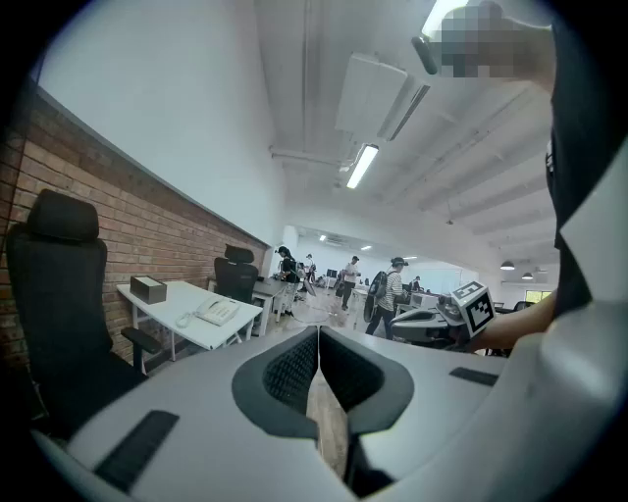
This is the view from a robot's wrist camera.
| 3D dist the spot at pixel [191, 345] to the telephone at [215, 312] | 0.23 m |
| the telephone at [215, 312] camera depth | 0.65 m |
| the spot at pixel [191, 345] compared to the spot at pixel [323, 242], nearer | the spot at pixel [191, 345] |
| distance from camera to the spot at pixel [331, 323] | 3.18 m |
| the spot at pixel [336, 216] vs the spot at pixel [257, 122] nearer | the spot at pixel [257, 122] |
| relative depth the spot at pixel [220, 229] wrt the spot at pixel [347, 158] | -0.47 m |
